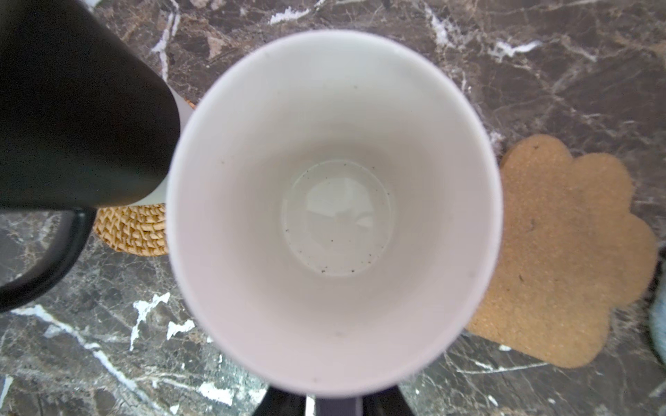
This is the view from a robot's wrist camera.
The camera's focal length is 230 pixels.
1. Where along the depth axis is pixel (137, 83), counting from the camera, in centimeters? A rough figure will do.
I'd say 10 centimeters.
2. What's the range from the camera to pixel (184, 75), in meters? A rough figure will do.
Somewhere near 0.17 meters.
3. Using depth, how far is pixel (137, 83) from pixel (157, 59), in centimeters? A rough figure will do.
10 centimeters or so.
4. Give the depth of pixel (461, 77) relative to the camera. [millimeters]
Somewhere near 153 millimeters.
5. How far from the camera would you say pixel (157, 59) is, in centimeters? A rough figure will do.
I'd say 17 centimeters.
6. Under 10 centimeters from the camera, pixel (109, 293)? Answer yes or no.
no
